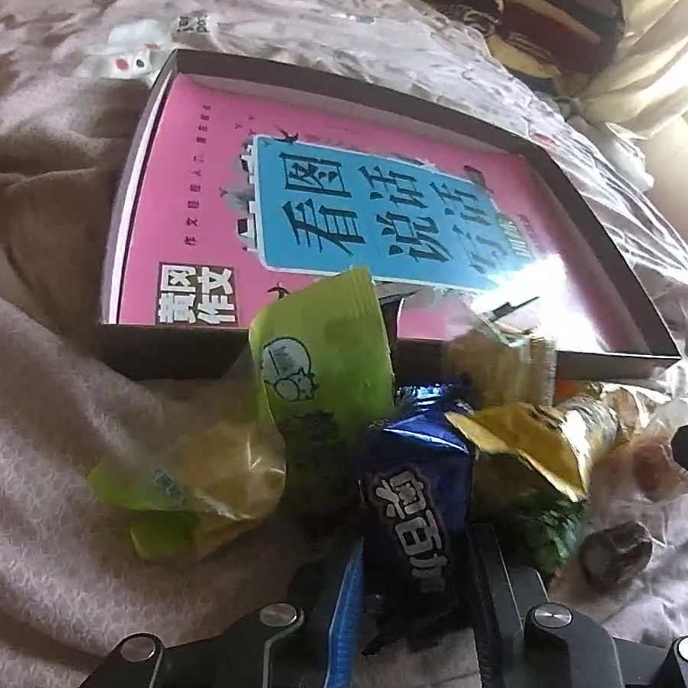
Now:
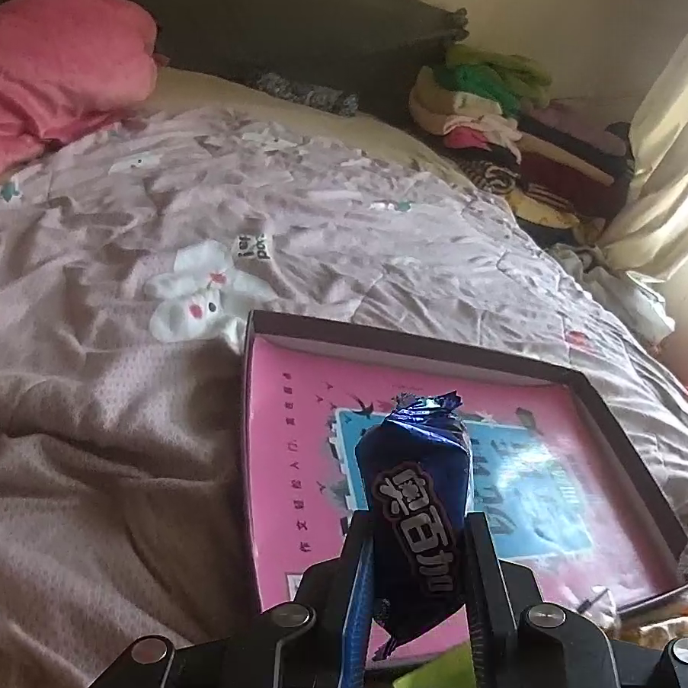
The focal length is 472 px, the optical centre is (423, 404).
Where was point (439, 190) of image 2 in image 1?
[408, 14]
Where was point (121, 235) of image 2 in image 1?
[61, 28]
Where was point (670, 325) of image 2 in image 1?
[649, 182]
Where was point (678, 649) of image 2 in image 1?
on the gripper
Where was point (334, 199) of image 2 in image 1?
[291, 5]
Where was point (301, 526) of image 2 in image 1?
[191, 222]
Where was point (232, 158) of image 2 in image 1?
out of view
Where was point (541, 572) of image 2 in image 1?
[481, 307]
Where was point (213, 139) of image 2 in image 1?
out of view
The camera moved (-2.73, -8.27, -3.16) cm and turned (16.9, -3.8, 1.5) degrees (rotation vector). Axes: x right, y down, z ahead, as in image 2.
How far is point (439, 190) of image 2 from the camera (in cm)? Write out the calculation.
Match in image 1: (408, 14)
Lens distortion: too large to triangulate
Estimated depth ≈ 91.3 cm
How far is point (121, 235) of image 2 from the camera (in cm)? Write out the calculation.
Match in image 1: (61, 28)
Lens distortion: too large to triangulate
Estimated depth ≈ 33.1 cm
